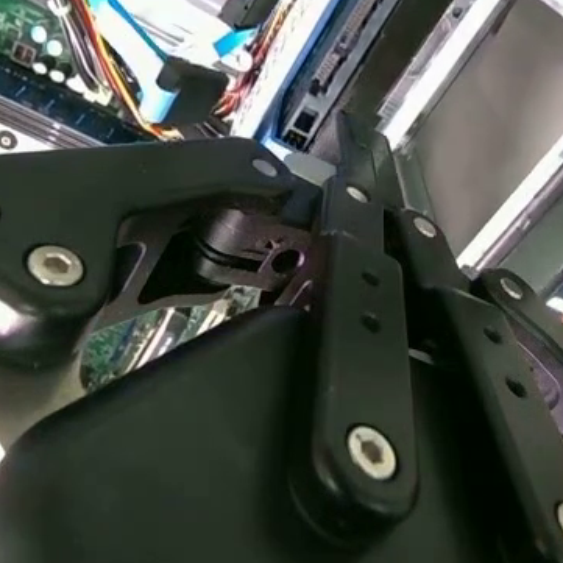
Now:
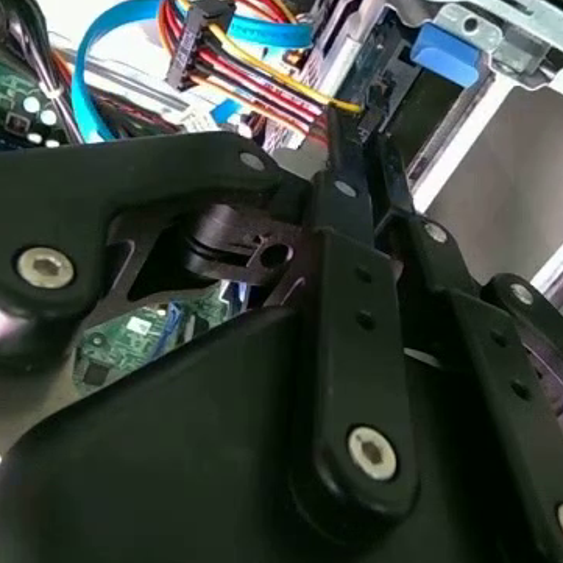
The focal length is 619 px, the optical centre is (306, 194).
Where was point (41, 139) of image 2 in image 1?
[46, 70]
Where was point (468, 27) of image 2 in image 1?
out of view
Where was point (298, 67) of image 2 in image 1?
out of view
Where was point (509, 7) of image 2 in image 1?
out of view
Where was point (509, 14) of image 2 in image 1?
out of view
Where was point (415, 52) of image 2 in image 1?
out of view
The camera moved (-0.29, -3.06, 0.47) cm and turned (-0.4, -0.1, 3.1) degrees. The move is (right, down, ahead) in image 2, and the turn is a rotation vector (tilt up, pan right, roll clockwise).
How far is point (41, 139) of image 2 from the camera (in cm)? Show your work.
Match in image 1: (46, 70)
Lens distortion: small
Corrected for the turn = (46, 70) rotated by (0.4, 0.1, -3.1) degrees = (40, 80)
Shift in y = 80 - 139 = -59 px
Pixels from centre = 80 - 194 = -114 px
Depth = (focal length · move down - pixels from centre · move ahead) / shift = (619 · (-3.06) - (-114) · 0.47) / (-59) = (-1894.14 - (-53.58)) / (-59) = -1840.56 / (-59) = 31.2 cm
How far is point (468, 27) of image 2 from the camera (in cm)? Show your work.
Match in image 1: out of view, so can't triangulate
Depth by eye ≈ 14.8 cm
